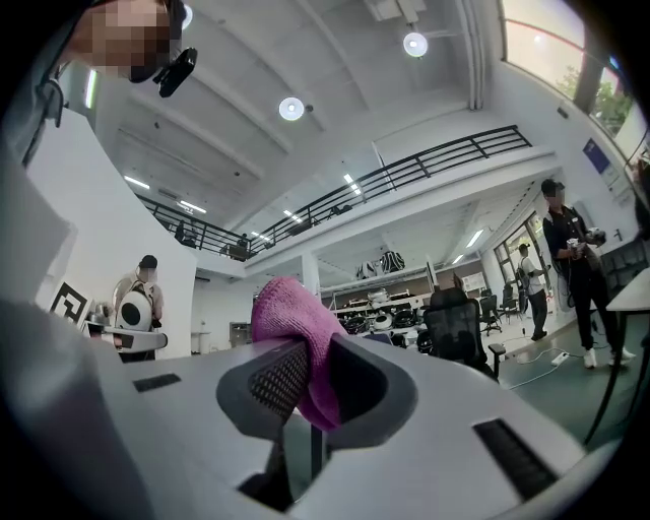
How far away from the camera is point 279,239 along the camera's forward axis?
4.291m

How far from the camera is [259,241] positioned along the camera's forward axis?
476.8 centimetres

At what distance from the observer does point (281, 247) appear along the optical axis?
3.523 meters

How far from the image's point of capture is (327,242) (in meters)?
2.892

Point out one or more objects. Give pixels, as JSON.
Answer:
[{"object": "bunched purple cloth", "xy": [289, 325]}]

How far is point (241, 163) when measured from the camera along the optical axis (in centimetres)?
455.0

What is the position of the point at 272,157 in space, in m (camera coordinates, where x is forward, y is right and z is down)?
(4.857, -1.818, -3.630)

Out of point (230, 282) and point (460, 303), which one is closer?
point (460, 303)

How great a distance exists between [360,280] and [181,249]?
9.655ft

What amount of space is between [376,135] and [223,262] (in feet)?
17.374

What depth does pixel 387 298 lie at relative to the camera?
2.221 meters

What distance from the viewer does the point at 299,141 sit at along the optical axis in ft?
14.670

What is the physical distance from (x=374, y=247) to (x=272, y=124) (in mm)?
4885

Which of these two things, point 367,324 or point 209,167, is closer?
point 367,324

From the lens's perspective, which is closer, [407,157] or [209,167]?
[407,157]

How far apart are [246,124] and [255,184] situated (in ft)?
7.803

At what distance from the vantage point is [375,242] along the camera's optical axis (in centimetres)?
356.6

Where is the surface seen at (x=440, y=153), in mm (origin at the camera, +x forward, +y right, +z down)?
(2144, 2211, -1964)
